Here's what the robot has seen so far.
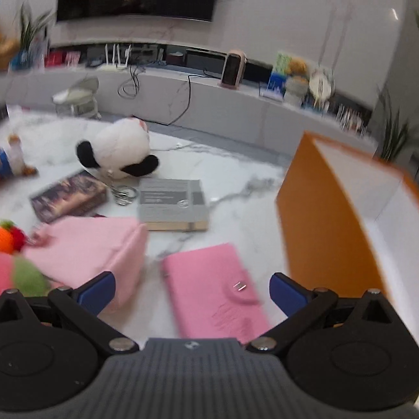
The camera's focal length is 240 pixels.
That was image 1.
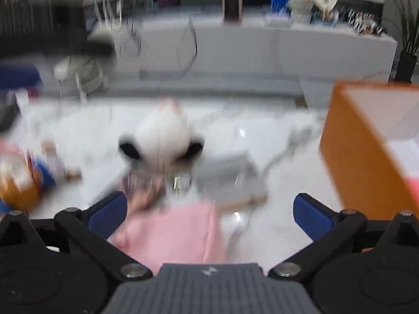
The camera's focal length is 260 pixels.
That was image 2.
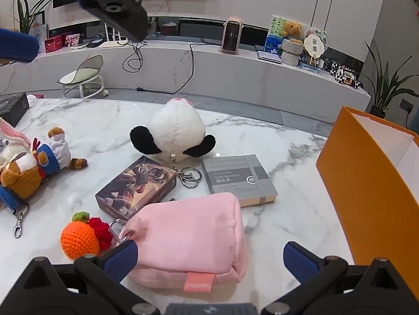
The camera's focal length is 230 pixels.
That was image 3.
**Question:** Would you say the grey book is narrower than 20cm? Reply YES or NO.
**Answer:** YES

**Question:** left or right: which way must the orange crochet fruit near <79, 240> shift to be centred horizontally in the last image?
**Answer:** Right

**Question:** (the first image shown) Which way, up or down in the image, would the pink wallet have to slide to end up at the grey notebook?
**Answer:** Up

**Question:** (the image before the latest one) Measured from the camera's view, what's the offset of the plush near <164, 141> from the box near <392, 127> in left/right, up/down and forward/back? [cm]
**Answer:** 36.1cm to the left / 2.1cm down / 2.5cm back

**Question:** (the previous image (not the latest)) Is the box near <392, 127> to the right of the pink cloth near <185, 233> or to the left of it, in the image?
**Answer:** Right

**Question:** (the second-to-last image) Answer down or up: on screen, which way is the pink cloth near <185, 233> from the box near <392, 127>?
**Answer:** Down

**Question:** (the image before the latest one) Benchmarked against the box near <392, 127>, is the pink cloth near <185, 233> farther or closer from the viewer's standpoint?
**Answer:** Closer

